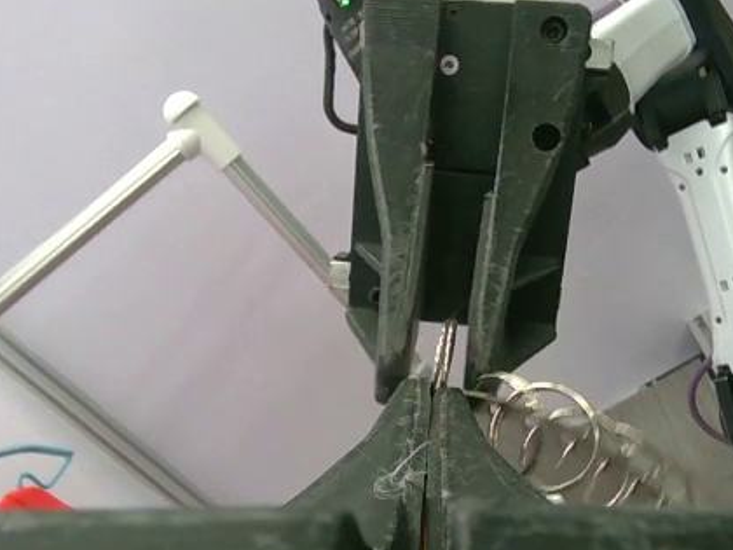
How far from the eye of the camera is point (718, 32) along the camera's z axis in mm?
473

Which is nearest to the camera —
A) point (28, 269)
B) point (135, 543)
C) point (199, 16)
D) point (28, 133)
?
point (135, 543)

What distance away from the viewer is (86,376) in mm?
950

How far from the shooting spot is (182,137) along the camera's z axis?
53.6 cm

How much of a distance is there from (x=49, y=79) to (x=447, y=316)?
694 mm

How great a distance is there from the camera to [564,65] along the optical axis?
7.49 inches

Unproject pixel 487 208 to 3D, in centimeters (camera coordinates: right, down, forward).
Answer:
(3.3, -1.8, 18.2)

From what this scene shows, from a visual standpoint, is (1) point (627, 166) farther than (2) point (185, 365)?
No

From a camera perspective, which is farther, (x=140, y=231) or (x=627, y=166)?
(x=140, y=231)

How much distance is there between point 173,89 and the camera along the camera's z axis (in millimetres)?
761

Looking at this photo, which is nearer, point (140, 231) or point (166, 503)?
point (140, 231)

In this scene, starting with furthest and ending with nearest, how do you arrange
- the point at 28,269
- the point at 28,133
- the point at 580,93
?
1. the point at 28,133
2. the point at 28,269
3. the point at 580,93

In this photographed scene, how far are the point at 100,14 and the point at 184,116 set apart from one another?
0.285m

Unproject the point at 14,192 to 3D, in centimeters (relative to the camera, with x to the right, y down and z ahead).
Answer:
(-40.3, -9.3, 83.5)

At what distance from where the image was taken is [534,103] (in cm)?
18.9

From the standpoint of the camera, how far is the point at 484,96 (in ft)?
0.683

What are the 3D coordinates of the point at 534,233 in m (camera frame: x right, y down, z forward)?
(0.052, -0.013, 0.206)

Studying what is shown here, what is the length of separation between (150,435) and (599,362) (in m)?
0.625

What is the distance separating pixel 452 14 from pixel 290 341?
2.323 feet

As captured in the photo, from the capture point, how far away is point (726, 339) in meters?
0.484

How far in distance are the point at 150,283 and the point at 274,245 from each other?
0.171 metres

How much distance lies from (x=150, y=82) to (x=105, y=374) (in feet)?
1.320

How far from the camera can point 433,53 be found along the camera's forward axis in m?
0.197
